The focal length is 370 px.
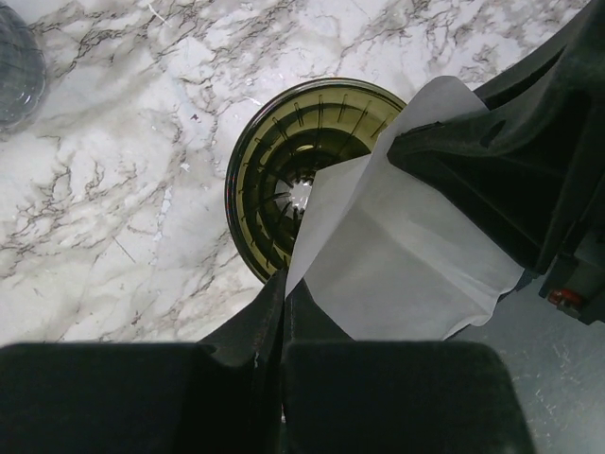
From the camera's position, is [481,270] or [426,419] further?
[481,270]

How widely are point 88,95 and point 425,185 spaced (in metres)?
0.308

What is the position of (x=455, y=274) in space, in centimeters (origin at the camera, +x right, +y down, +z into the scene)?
(6.9, 2.0, 17.2)

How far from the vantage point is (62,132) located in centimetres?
32.3

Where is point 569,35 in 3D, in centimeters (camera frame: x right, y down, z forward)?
(6.4, -4.7, 8.8)

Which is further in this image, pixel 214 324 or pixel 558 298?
pixel 214 324

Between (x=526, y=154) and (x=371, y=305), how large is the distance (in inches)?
3.68

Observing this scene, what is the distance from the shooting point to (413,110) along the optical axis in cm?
14.3

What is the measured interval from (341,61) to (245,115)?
11.3 centimetres

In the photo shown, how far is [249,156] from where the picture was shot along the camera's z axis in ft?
0.544

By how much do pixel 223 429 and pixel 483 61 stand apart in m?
0.472

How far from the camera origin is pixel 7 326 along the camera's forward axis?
0.331 m

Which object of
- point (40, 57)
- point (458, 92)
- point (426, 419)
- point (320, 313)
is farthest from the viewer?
point (40, 57)

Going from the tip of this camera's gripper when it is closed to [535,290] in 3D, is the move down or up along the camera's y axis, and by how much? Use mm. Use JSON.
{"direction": "down", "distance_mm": 56}

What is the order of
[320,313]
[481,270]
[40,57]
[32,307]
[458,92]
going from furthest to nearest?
[32,307] > [40,57] > [481,270] > [458,92] > [320,313]

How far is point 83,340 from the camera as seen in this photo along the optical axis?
0.347 metres

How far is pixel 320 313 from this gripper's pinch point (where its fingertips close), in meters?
0.053

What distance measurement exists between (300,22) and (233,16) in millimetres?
65

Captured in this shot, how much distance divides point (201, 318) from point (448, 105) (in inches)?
12.43

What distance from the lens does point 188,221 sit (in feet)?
1.172

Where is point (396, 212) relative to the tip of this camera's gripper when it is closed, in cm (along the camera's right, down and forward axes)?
(5.0, -2.8, 2.6)

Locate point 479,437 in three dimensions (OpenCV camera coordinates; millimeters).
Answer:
(13, 16, 28)

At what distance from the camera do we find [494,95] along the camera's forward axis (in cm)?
11.2

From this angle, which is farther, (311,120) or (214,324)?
(214,324)

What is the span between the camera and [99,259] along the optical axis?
34.2 cm

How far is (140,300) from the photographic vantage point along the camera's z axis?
355 mm

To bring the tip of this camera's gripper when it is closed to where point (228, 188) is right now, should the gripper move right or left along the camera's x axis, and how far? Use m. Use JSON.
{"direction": "left", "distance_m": 0.026}
